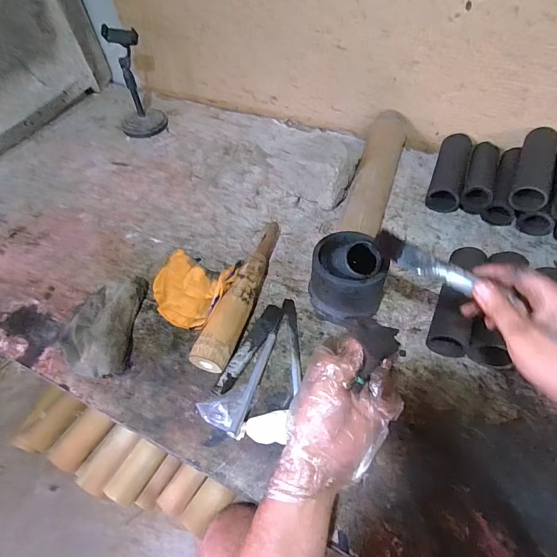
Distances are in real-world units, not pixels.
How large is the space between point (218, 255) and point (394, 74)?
0.50m

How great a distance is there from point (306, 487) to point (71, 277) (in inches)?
20.16

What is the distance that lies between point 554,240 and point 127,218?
0.78 meters

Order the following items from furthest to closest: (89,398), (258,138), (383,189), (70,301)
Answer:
(258,138) > (383,189) > (70,301) > (89,398)

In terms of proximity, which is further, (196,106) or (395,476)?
(196,106)

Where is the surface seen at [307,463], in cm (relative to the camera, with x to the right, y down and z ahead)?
(2.7, 17.6, 33.3)

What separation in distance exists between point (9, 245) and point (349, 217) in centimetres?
61.3

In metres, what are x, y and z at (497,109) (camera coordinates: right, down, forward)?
(0.410, -0.317, 0.656)

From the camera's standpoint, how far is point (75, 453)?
840 millimetres

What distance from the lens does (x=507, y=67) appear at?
604 mm

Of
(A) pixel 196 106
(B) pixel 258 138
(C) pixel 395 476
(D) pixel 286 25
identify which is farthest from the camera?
(A) pixel 196 106

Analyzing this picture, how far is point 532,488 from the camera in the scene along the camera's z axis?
0.40 metres

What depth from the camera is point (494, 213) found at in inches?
24.93

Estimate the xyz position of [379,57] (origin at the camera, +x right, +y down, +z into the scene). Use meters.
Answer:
(0.197, -0.429, 0.680)

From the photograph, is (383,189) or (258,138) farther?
(258,138)

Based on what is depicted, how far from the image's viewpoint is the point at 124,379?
48.9 centimetres

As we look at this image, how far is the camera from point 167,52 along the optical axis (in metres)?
0.88

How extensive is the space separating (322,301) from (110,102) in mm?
846

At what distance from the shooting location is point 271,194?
71.7cm

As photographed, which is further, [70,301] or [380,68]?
[380,68]

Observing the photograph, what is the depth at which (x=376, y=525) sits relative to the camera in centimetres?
37.8

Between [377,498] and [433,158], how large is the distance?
2.148ft

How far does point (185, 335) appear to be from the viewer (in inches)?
20.90
